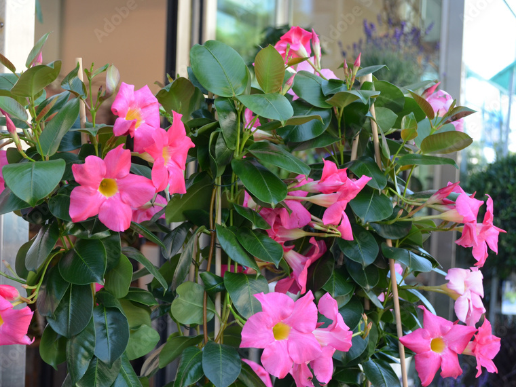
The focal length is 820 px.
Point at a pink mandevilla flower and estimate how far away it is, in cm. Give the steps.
Position in the image: (108, 190)
Opposite edges: (70, 201), (147, 178)
Apparent size = sqrt((147 - 70)^2 + (201 - 178)^2) = 80 px
Real size: about 7.9 cm
Distance = focal length * real size / apparent size = 820 * 7.9 / 80 = 81.0 cm
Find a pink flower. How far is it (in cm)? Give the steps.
Position in the image: (282, 331)
Opposite edges: (276, 376), (288, 296)
Apparent size = sqrt((288 - 276)^2 + (376 - 296)^2) = 81 px
Real size: about 8.3 cm
Distance = focal length * real size / apparent size = 820 * 8.3 / 81 = 84.0 cm
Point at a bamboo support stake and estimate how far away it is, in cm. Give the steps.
Position in the image: (82, 104)
Opposite edges: (79, 58), (84, 143)
Apparent size = sqrt((84 - 79)^2 + (143 - 58)^2) = 85 px
Real size: about 9.6 cm
Distance = focal length * real size / apparent size = 820 * 9.6 / 85 = 92.6 cm
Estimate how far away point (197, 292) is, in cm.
91.3
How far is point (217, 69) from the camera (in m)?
0.875
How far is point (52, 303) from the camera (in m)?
0.857
